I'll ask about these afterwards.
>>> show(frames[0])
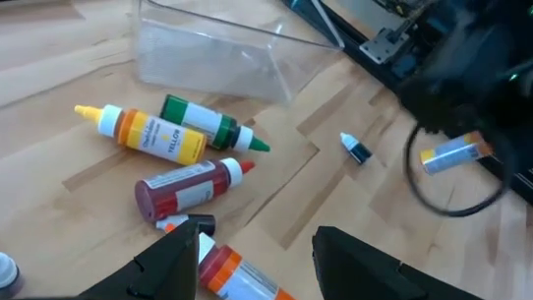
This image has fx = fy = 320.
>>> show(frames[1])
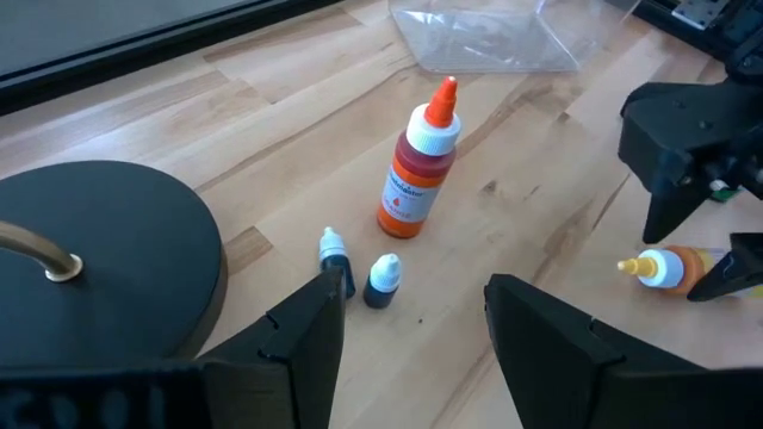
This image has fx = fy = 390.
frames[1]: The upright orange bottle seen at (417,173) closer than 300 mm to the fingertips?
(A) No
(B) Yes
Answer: (B) Yes
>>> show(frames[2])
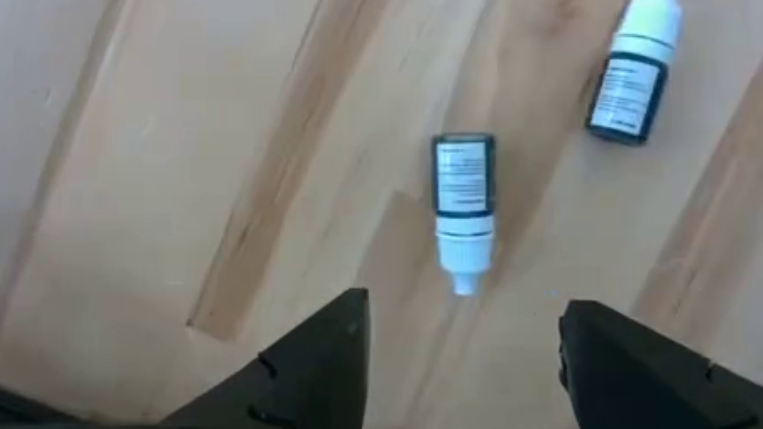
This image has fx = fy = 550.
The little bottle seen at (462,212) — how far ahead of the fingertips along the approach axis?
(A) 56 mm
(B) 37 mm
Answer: (A) 56 mm
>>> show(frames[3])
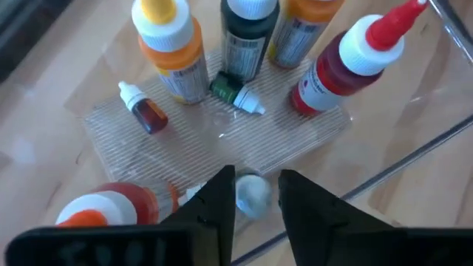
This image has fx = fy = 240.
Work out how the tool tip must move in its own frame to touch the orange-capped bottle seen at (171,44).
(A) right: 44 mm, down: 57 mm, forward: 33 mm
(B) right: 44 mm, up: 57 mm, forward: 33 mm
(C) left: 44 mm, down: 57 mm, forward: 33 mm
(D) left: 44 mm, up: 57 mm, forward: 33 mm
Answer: (D) left: 44 mm, up: 57 mm, forward: 33 mm
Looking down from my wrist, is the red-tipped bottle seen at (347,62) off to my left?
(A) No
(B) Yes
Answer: (A) No
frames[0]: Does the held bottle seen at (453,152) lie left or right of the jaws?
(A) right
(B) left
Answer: (A) right
